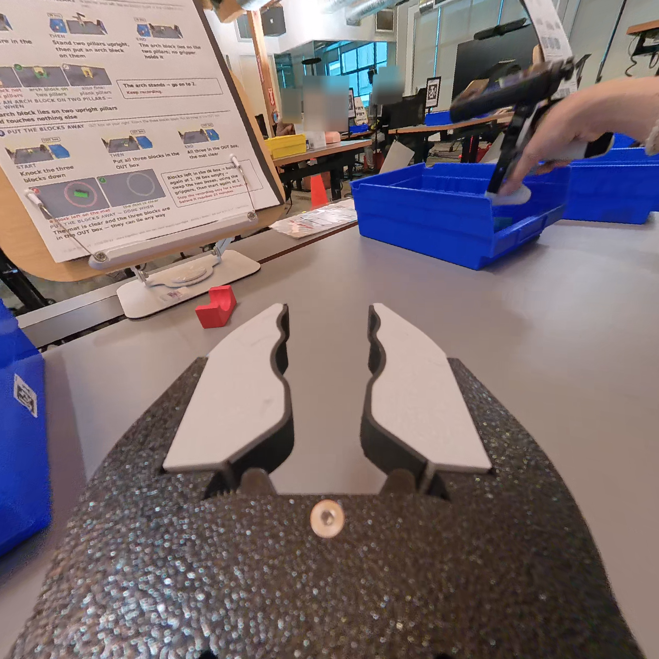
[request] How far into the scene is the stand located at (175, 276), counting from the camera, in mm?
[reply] approximately 497mm
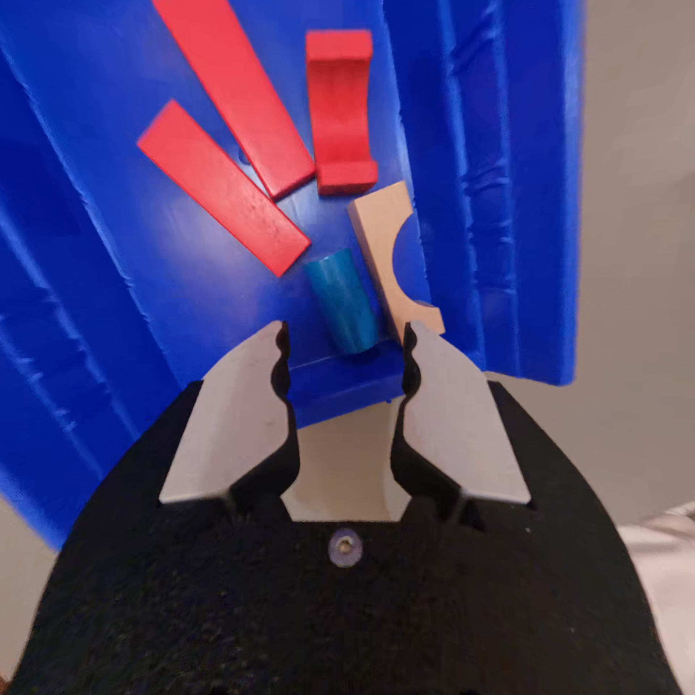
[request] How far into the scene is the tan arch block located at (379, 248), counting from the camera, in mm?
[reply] approximately 163mm
